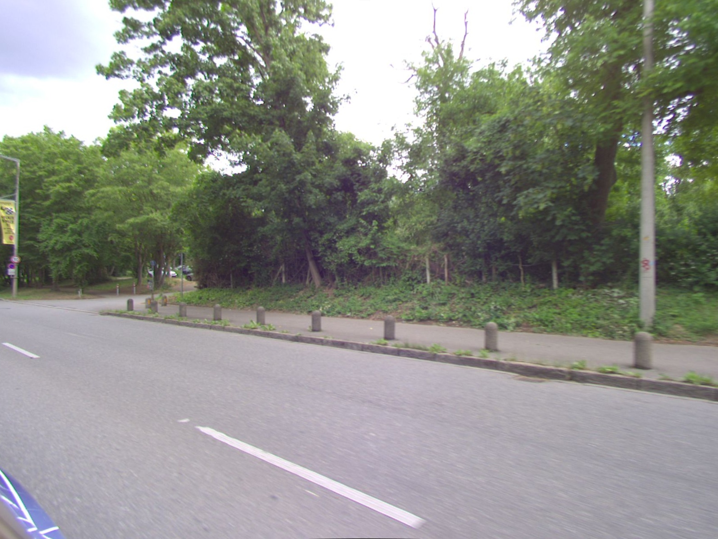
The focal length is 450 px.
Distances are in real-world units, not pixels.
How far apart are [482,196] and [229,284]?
15.0m

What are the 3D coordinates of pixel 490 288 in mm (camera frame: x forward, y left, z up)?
(13855, -4099, -563)

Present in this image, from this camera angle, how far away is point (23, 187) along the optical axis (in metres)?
37.7

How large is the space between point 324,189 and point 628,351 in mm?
12669

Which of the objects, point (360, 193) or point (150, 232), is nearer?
point (360, 193)

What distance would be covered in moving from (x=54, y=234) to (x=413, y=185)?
1278 inches

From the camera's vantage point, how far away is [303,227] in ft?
58.6

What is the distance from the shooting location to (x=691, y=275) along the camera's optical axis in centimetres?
1044

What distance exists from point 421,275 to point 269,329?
235 inches

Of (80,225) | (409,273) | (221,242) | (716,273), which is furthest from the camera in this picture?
(80,225)

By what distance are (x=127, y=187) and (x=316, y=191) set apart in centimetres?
2862

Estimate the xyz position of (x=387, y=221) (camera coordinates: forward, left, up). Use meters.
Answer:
(18.31, -1.20, 1.92)

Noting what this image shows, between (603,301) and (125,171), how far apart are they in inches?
1387

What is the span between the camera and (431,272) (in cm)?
1581

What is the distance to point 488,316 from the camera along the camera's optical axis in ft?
40.4

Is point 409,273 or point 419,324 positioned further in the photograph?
point 409,273

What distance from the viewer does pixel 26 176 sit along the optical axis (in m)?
37.7

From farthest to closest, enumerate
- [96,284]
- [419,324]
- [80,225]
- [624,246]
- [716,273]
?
1. [96,284]
2. [80,225]
3. [419,324]
4. [624,246]
5. [716,273]

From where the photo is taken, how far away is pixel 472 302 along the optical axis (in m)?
13.3

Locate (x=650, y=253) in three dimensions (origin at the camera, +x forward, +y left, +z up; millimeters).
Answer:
(10987, -7252, 382)

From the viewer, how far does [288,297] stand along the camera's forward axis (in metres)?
19.4

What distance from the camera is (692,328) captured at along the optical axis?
30.1 ft

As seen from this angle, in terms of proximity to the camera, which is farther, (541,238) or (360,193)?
(360,193)
